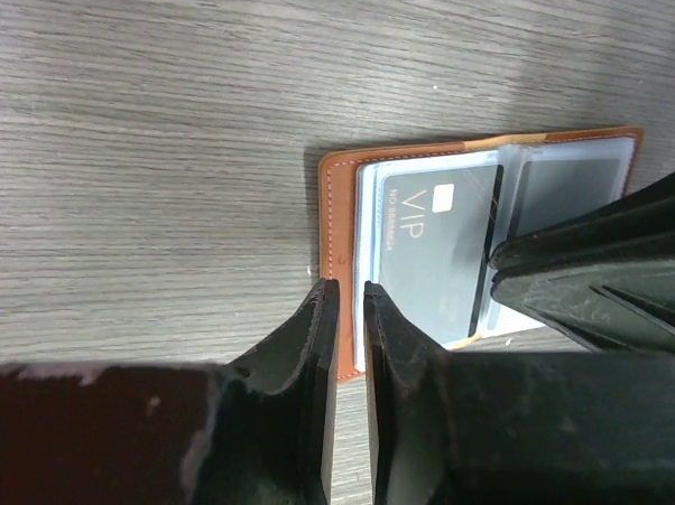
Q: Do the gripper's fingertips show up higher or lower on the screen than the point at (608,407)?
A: higher
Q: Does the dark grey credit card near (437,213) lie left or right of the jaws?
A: right
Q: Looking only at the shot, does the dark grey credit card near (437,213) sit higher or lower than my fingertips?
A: higher
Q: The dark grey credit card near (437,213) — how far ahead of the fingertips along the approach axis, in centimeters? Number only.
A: 4
